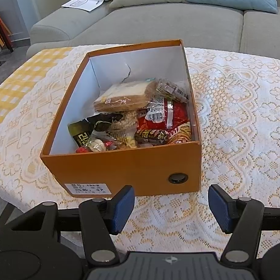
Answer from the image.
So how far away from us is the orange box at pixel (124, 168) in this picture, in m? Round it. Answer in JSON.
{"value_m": 0.29}

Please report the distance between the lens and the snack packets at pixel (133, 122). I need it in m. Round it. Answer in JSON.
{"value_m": 0.43}

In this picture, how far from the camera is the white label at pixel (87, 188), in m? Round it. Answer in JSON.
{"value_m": 0.33}

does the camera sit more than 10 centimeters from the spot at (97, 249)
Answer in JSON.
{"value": false}

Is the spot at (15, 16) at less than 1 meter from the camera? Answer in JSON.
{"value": false}

